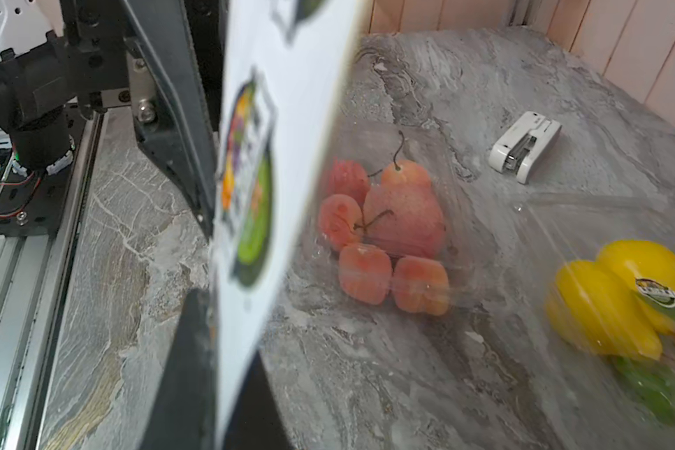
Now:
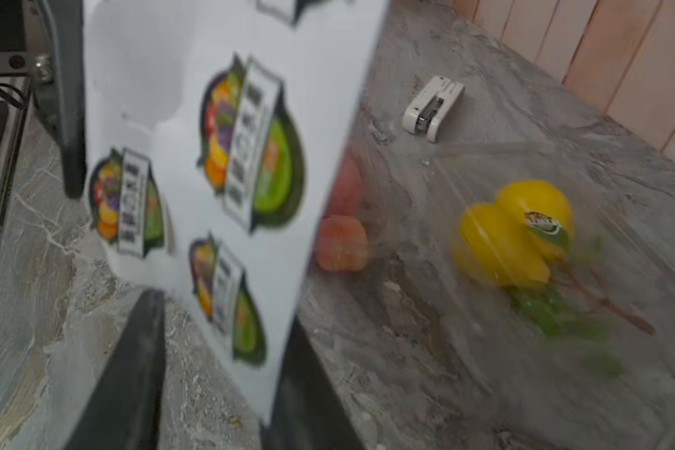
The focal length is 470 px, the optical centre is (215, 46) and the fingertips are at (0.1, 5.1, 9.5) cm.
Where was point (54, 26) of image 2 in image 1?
[175, 92]
